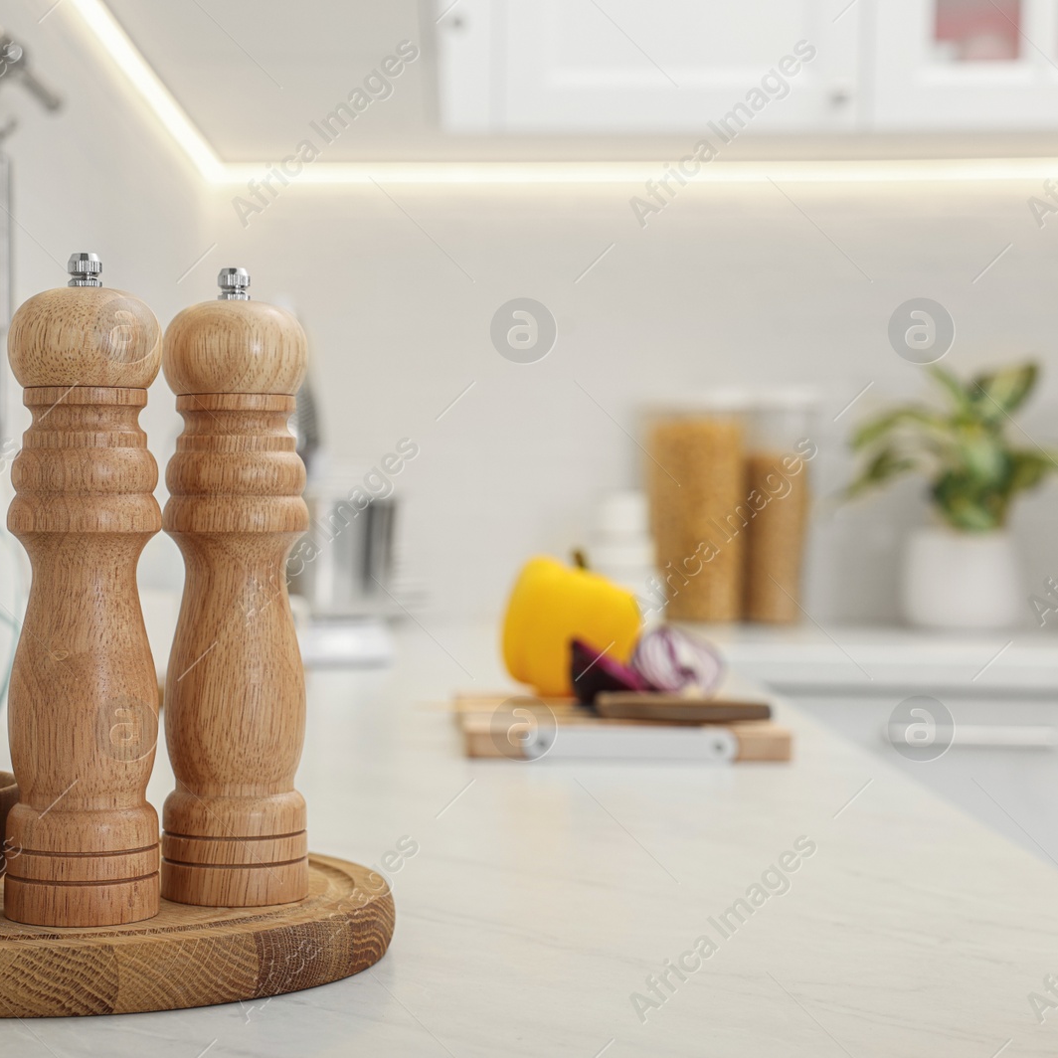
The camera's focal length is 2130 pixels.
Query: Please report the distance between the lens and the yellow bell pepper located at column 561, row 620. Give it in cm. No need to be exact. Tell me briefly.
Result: The yellow bell pepper located at column 561, row 620 sits about 136 cm away.
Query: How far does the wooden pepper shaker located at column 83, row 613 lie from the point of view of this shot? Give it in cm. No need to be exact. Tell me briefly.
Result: Somewhere near 69 cm.
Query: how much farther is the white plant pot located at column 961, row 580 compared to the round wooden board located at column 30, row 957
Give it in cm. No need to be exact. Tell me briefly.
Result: Looks like 145 cm.
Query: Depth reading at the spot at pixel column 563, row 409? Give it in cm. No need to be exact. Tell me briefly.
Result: Around 227 cm.
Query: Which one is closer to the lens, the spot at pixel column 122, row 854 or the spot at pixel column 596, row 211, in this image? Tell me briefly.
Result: That would be the spot at pixel column 122, row 854.
